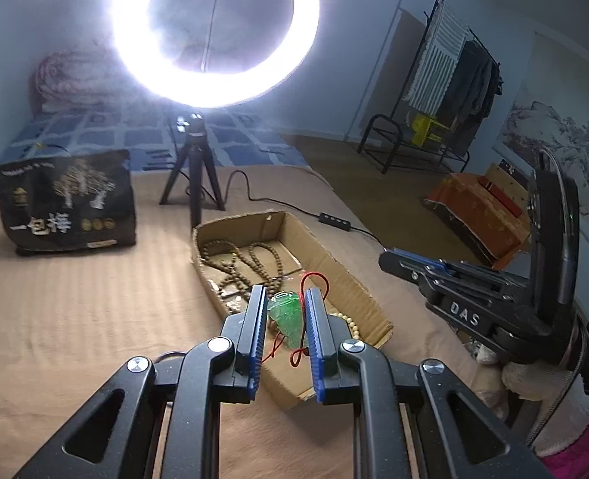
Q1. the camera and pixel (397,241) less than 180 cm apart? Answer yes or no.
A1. yes

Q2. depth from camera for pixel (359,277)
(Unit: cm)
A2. 46.5

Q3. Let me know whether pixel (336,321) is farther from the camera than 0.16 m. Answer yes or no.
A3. no

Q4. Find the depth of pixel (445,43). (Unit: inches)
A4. 53.8

